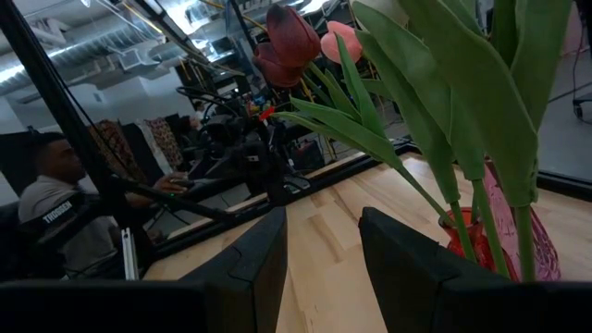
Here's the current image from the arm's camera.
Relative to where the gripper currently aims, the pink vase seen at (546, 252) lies 23.1 cm right and 12.5 cm down.
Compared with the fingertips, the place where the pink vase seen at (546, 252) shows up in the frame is lower.
